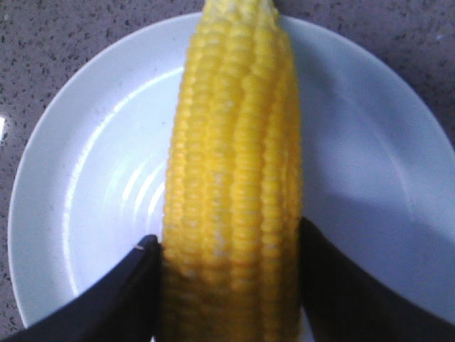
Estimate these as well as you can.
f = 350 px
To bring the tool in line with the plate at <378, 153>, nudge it right.
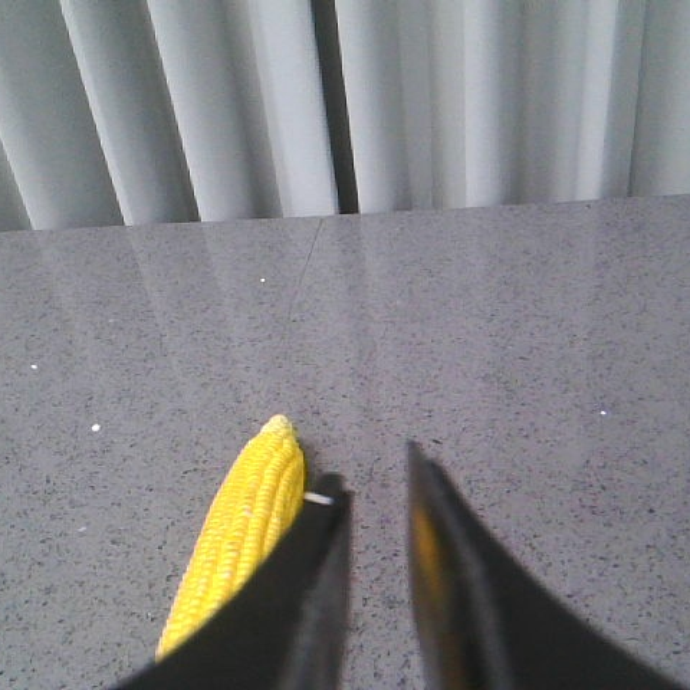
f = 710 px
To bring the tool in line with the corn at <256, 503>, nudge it left.
